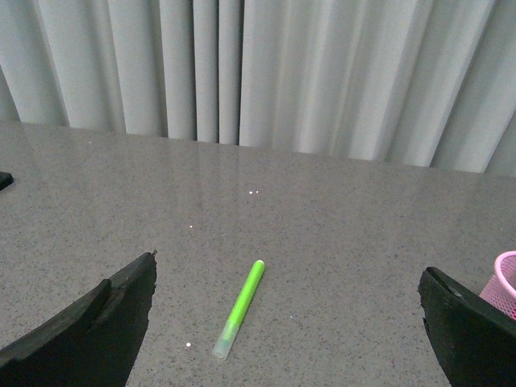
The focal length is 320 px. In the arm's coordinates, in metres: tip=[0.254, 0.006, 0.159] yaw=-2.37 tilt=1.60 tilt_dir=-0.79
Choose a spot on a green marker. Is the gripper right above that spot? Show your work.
Green marker: pixel (231, 326)
Going straight down, the gripper lands: below the picture
Error right in the picture ≈ -0.030 m
Error up in the picture ≈ 0.152 m
Picture right, in the arm's axes = (cos(yaw), sin(yaw)) = (cos(-2.37), sin(-2.37)) = (-0.717, -0.697)
Picture up, in the arm's axes = (-sin(yaw), cos(yaw)) = (0.697, -0.717)
Move = error right * picture right + error up * picture up = -0.030 * (-0.717, -0.697) + 0.152 * (0.697, -0.717) = (0.127, -0.088) m
Goal = tip + move = (0.254, 0.006) + (0.127, -0.088) = (0.381, -0.082) m
Length of the move = sqrt(0.127^2 + (-0.088)^2) = 0.155 m
Lined up (within 0.02 m)? 0.155 >= 0.02, so no
